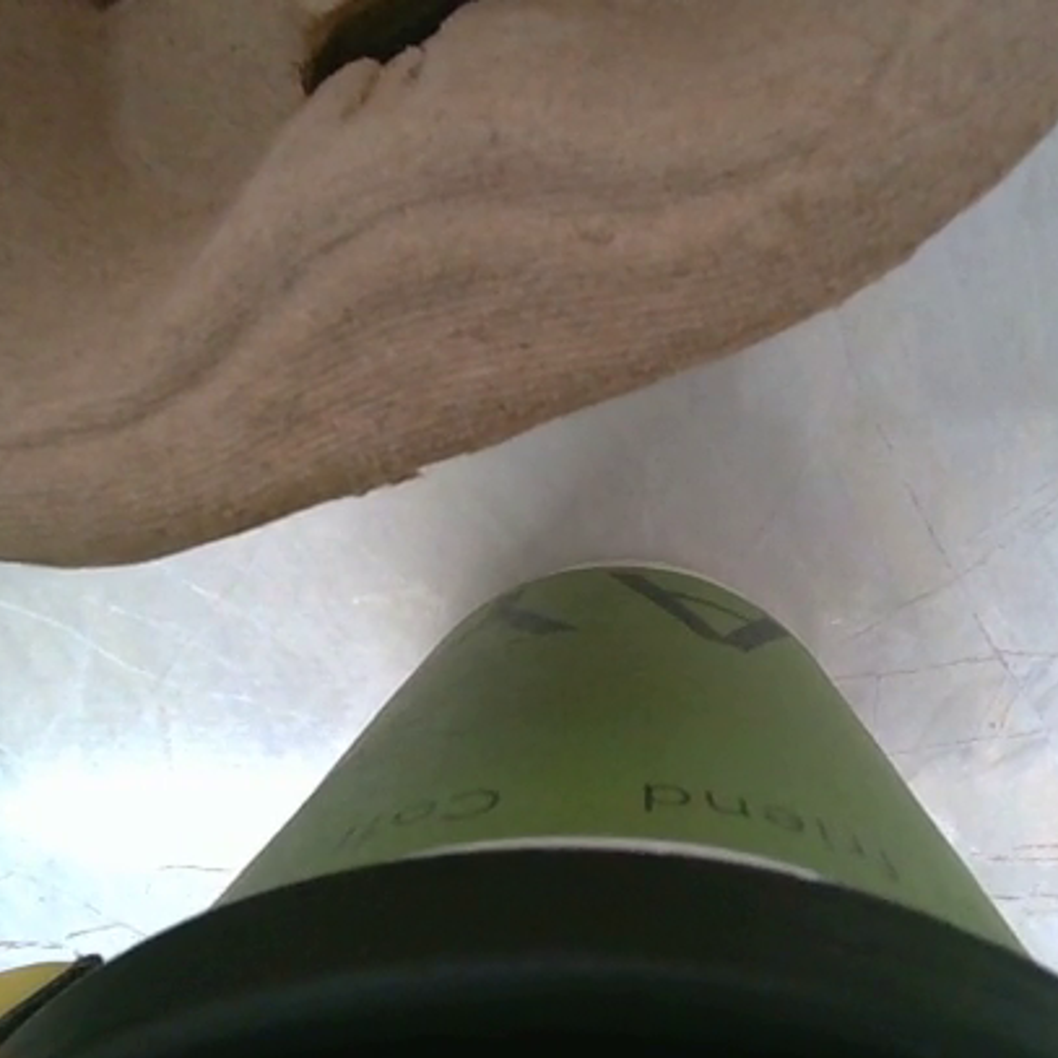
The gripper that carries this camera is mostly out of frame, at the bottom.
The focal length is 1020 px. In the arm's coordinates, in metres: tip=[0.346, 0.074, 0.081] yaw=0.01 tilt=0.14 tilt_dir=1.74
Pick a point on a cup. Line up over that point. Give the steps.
Cup: at (609, 742)
Spot straight below the gripper: (614, 714)
Error right in the image ~ 0.000 m
Error up in the image ~ 0.030 m (as if seen from straight overhead; perspective puts the point's pixel below the landing spot)
Image right, in the arm's axes = (cos(yaw), sin(yaw)) = (cos(0.01), sin(0.01)) = (1.000, 0.010)
Image up, in the arm's axes = (-sin(yaw), cos(yaw)) = (-0.010, 1.000)
Move = error right * image right + error up * image up = 0.000 * (1.000, 0.010) + 0.030 * (-0.010, 1.000) = (0.000, 0.030) m
Goal = tip + move = (0.346, 0.074) + (0.000, 0.030) = (0.346, 0.104) m
Length of the move = sqrt(0.000**2 + 0.030**2) = 0.030 m
Lined up before the move (within 0.02 m)? 0.030 >= 0.02, so no
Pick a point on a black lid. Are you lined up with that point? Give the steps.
Black lid: at (552, 950)
Spot straight below the gripper: (614, 714)
Error right in the image ~ -0.002 m
Error up in the image ~ 0.035 m (as if seen from straight overhead; perspective puts the point's pixel below the landing spot)
Image right, in the arm's axes = (cos(yaw), sin(yaw)) = (cos(0.01), sin(0.01)) = (1.000, 0.010)
Image up, in the arm's axes = (-sin(yaw), cos(yaw)) = (-0.010, 1.000)
Move = error right * image right + error up * image up = -0.002 * (1.000, 0.010) + 0.035 * (-0.010, 1.000) = (-0.002, 0.035) m
Goal = tip + move = (0.346, 0.074) + (-0.002, 0.035) = (0.344, 0.109) m
Length of the move = sqrt((-0.002)**2 + 0.035**2) = 0.035 m
Lined up (within 0.02 m)? 0.035 >= 0.02, so no
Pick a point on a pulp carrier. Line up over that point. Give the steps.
Pulp carrier: at (370, 261)
Spot straight below the gripper: (614, 714)
Error right in the image ~ -0.012 m
Error up in the image ~ 0.064 m
Image right, in the arm's axes = (cos(yaw), sin(yaw)) = (cos(0.01), sin(0.01)) = (1.000, 0.010)
Image up, in the arm's axes = (-sin(yaw), cos(yaw)) = (-0.010, 1.000)
Move = error right * image right + error up * image up = -0.012 * (1.000, 0.010) + 0.064 * (-0.010, 1.000) = (-0.013, 0.064) m
Goal = tip + move = (0.346, 0.074) + (-0.013, 0.064) = (0.333, 0.138) m
Length of the move = sqrt((-0.013)**2 + 0.064**2) = 0.065 m
Lined up before the move (within 0.02 m)? 0.065 >= 0.02, so no
